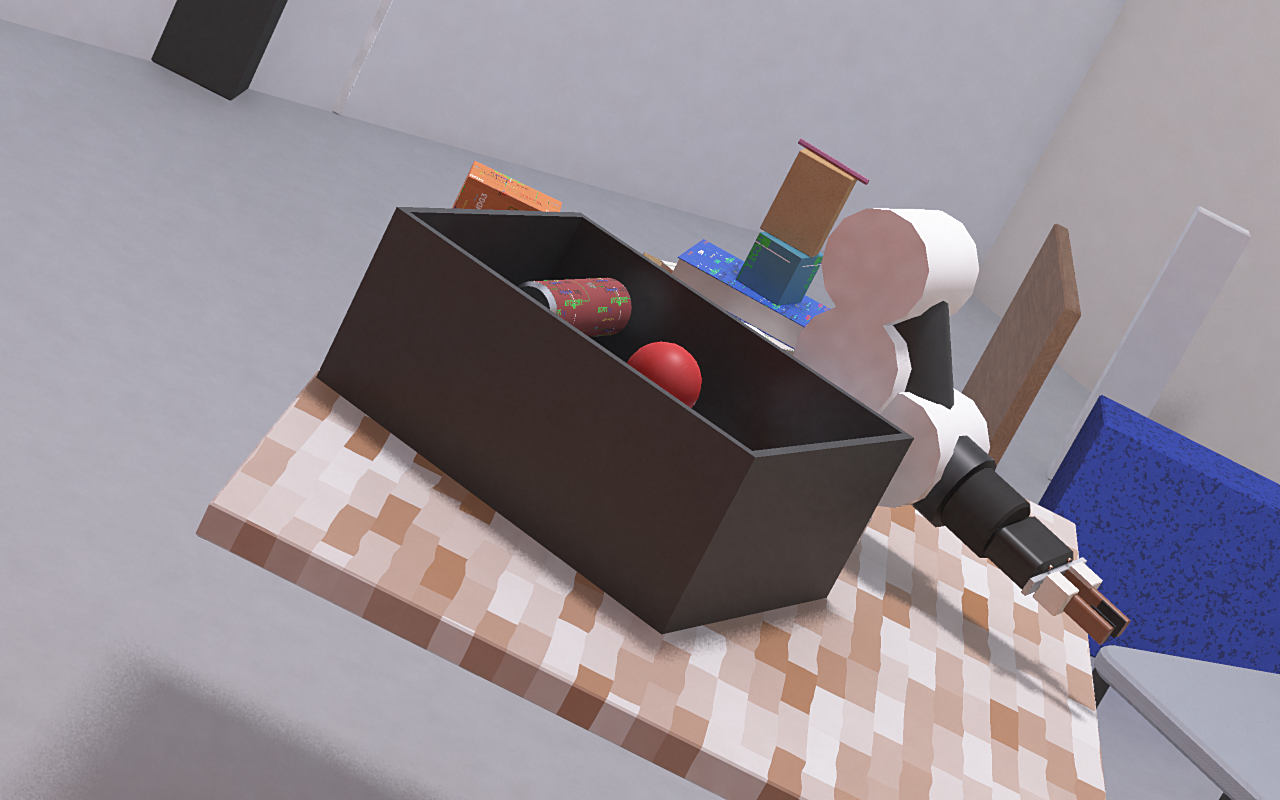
The depth at the box at pixel column 778, row 270 is 2.9m.
In this image, the depth of the can at pixel column 585, row 303 is roughly 2.6m.
Seen from the camera, the spot at pixel column 918, row 286 lies at a depth of 2.6m.
A straight line from the box at pixel column 778, row 270 to the can at pixel column 585, row 303 would be 0.4m long.
Looking through the camera, the spot at pixel column 502, row 775 is about 3.6m away.
The image puts the spot at pixel column 731, row 240 at a depth of 6.6m.
